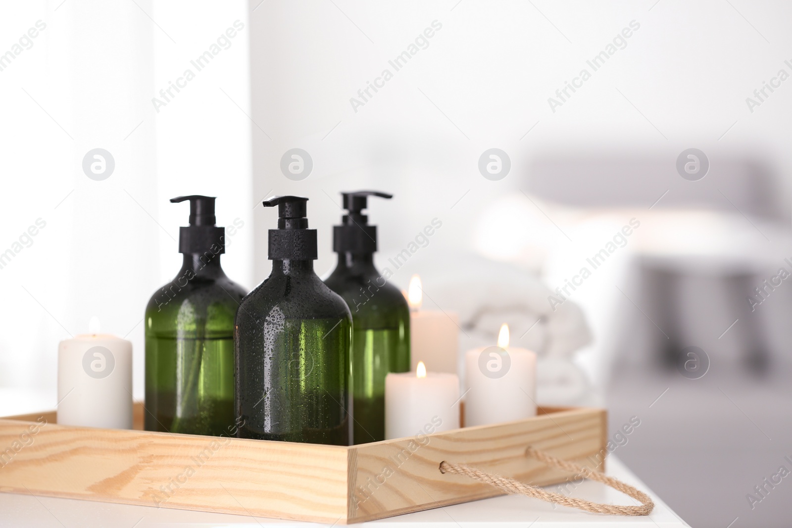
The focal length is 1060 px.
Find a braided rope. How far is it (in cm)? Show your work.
Location: (558, 496)
Edge pixels: (439, 466), (653, 503)
Apparent size = √((653 - 439)² + (503 - 466)²) = 217 px
Real size ≈ 14.6 cm
Depth = focal length · real size / apparent size = 1060 · 14.6 / 217 = 71.3 cm
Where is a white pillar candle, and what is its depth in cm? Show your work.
Location: (95, 381)
Edge pixels: (92, 320), (97, 427)
Apparent size = √((97 - 92)² + (427 - 320)²) = 107 px
Real size ≈ 7.8 cm
Depth = focal length · real size / apparent size = 1060 · 7.8 / 107 = 77.3 cm
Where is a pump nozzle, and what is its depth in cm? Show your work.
Location: (291, 230)
Edge pixels: (285, 196), (296, 260)
Apparent size = √((296 - 285)² + (260 - 196)²) = 65 px
Real size ≈ 4.3 cm
Depth = focal length · real size / apparent size = 1060 · 4.3 / 65 = 70.1 cm
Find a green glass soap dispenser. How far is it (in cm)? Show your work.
Location: (370, 316)
Edge pixels: (358, 191), (382, 438)
Apparent size = √((382 - 358)² + (438 - 191)²) = 248 px
Real size ≈ 18.8 cm
Depth = focal length · real size / apparent size = 1060 · 18.8 / 248 = 80.4 cm
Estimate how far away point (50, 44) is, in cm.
106.0
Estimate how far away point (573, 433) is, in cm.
81.1
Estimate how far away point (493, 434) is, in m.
0.748
